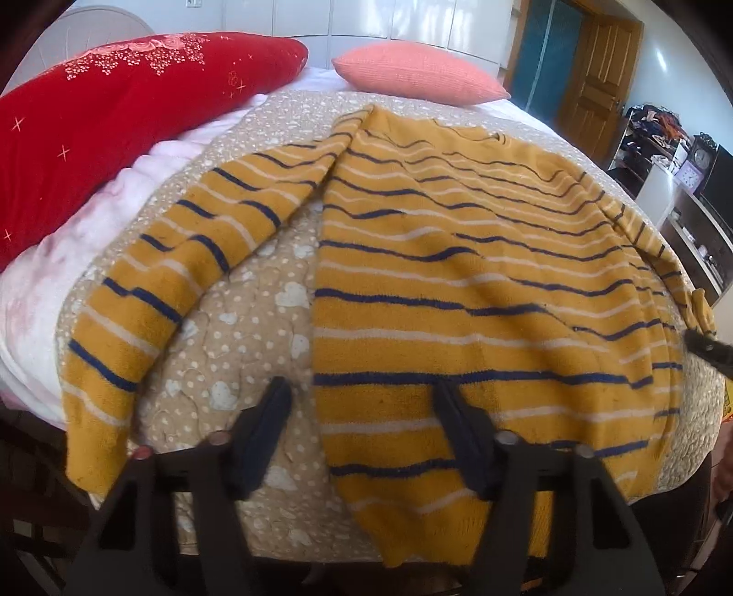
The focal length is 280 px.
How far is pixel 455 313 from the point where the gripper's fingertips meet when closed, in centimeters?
5.7

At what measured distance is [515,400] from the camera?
114 millimetres

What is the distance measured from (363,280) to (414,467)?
0.094m

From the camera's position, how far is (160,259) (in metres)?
0.121

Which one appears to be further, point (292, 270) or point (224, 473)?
point (292, 270)

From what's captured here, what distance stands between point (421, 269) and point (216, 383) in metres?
0.125

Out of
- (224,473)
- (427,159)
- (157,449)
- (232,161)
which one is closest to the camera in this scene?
(224,473)

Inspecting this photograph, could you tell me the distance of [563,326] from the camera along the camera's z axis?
0.405 feet

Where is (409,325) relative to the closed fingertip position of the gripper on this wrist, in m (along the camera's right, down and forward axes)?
(0.022, -0.026, 0.001)

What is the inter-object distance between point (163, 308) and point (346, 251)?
0.336 ft

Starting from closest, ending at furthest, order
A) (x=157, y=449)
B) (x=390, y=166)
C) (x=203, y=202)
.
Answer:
(x=157, y=449), (x=203, y=202), (x=390, y=166)

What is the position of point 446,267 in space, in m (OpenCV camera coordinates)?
(0.048, -0.023, 0.159)

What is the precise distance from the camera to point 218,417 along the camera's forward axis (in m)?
0.111

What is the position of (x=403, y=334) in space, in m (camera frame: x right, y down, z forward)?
(0.018, 0.013, 0.128)

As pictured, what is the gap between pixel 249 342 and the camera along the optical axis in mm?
125

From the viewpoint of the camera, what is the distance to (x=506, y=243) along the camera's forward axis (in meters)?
0.182

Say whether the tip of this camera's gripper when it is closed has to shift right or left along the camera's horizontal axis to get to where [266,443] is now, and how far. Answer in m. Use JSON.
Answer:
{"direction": "left", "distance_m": 0.033}

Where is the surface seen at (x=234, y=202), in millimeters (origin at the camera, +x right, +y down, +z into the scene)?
(-92, -74, 175)

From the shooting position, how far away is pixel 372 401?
0.111 m

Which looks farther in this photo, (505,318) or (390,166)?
(390,166)

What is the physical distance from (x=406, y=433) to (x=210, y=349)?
9.9cm

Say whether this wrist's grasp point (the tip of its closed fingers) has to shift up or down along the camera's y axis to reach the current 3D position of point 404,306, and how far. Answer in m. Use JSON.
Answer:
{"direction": "up", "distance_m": 0.034}

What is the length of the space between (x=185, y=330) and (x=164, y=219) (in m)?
0.089

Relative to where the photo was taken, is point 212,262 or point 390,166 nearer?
point 212,262

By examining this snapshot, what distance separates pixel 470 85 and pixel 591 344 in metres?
0.637

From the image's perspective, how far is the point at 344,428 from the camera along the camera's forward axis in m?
0.108

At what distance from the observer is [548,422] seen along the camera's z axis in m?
0.110
